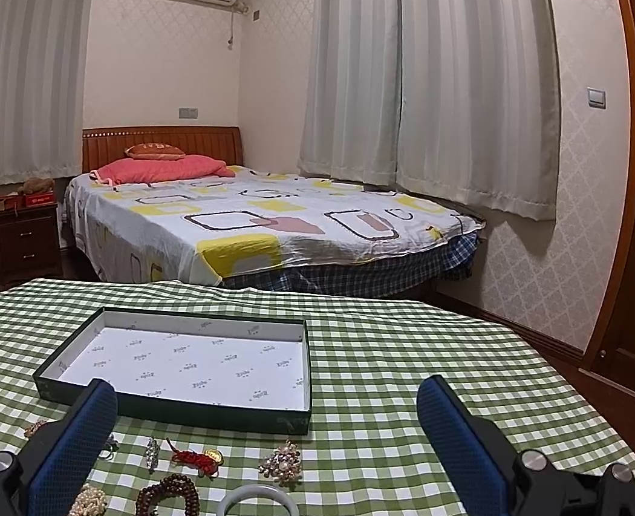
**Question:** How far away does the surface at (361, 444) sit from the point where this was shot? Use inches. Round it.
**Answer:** 14

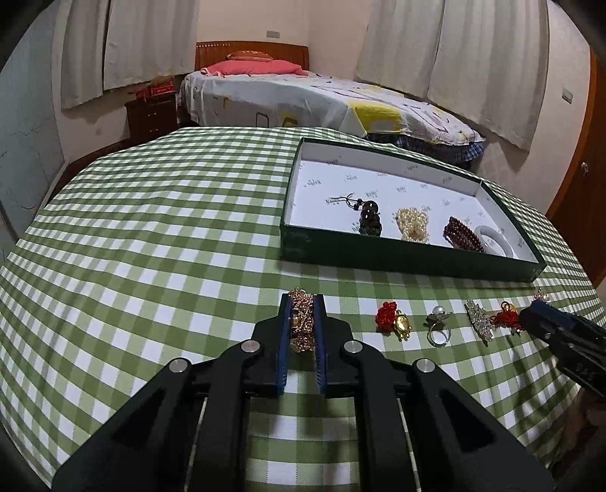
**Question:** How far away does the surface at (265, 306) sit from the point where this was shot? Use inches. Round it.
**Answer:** 6

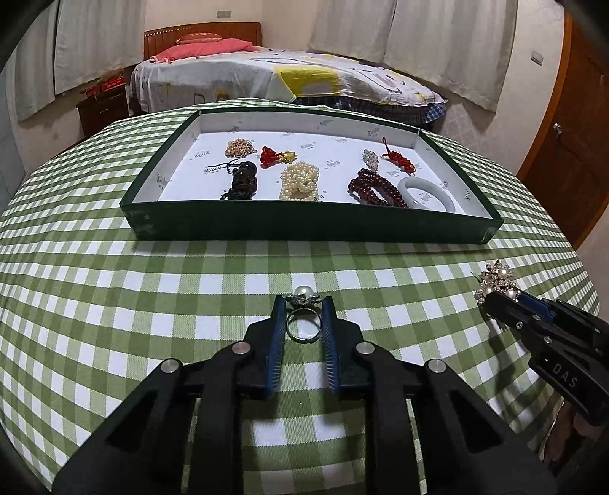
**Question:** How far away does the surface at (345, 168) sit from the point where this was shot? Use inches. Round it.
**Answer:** 10

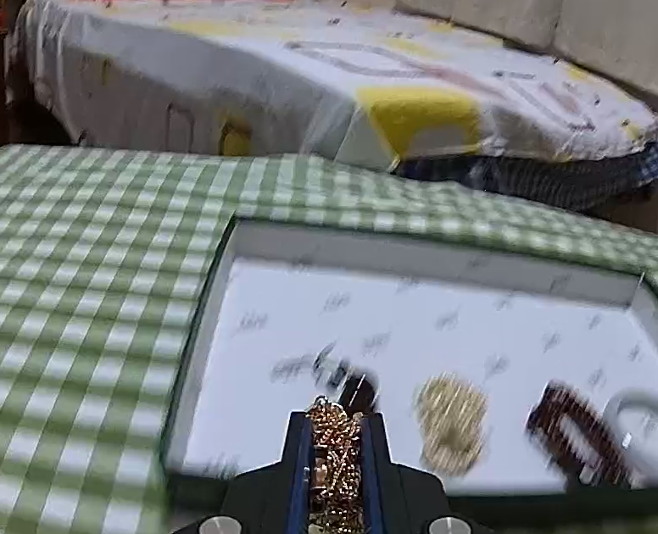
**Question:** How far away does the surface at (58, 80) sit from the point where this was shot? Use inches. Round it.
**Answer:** 57

